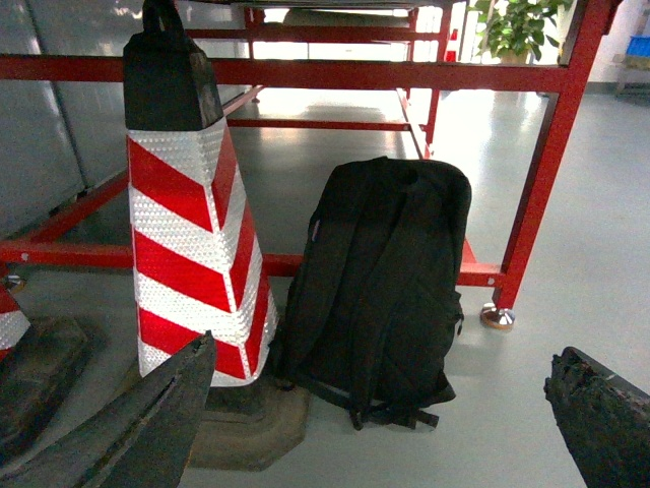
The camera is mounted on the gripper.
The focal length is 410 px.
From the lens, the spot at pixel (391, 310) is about 67.2 cm away.
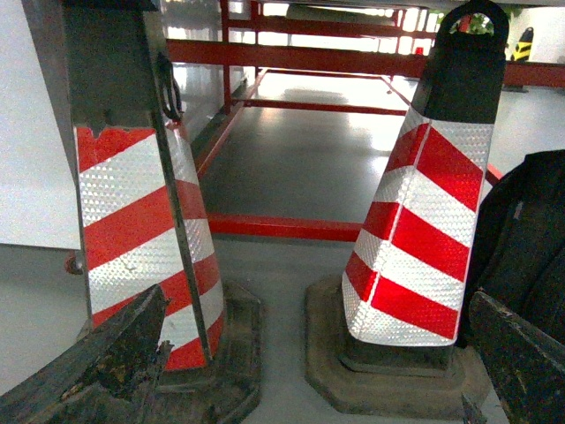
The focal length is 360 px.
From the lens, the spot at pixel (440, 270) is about 60.4 cm away.
